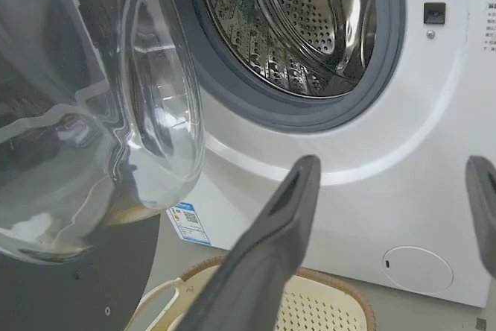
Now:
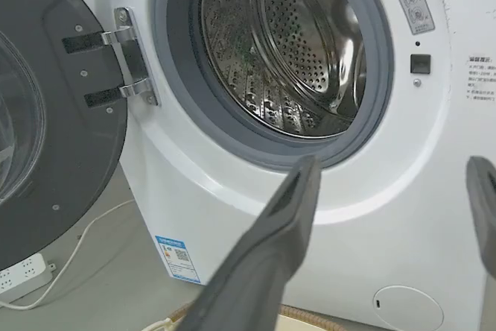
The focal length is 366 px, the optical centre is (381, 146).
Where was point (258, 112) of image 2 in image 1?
[263, 73]
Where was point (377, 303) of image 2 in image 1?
[387, 263]
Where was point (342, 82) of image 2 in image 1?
[348, 43]
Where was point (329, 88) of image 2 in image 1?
[335, 49]
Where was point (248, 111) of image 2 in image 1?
[253, 71]
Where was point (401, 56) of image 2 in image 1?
[413, 5]
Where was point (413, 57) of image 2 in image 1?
[427, 5]
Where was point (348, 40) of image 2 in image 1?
out of view
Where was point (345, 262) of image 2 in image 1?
[354, 223]
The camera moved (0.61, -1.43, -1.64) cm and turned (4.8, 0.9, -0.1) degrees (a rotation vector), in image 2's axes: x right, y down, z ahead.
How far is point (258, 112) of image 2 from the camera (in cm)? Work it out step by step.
Match in image 1: (263, 73)
Lens distortion: small
Without the rotation = (263, 73) rotated by (-4.8, -0.9, 0.1) degrees = (258, 104)
Parallax in y = 104 - 112 = -8 px, too small to triangulate
Depth by eye ≈ 62.1 cm
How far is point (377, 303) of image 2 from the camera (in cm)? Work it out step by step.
Match in image 1: (387, 263)
Lens distortion: small
Without the rotation = (387, 263) rotated by (-4.8, -0.9, 0.1) degrees = (381, 298)
Parallax in y = 298 - 303 = -5 px, too small to triangulate
Depth by eye ≈ 58.7 cm
